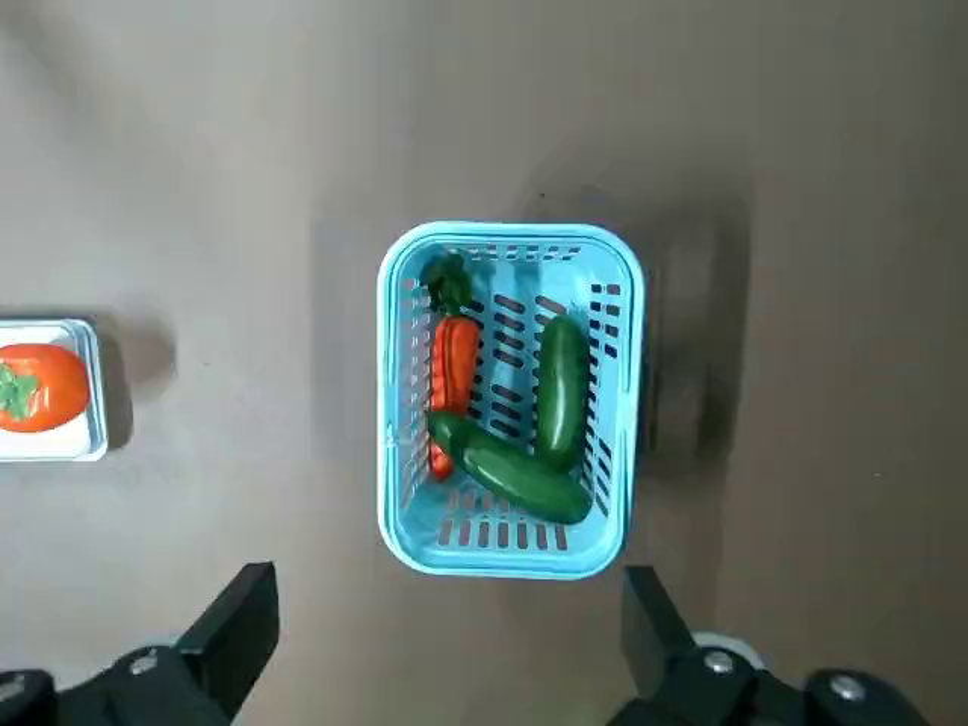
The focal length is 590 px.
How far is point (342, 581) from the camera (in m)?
0.634
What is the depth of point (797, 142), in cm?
55.2
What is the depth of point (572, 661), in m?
0.637
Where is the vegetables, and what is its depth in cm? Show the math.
Pixel: (560, 394)
Endpoints: (537, 392), (587, 393)
Size in the image = √((587 - 537)² + (393 - 392)²) = 50 px
Actual size ≈ 4.7 cm
Depth = focal length × actual size / size in the image = 590 × 4.7 / 50 = 55.5 cm
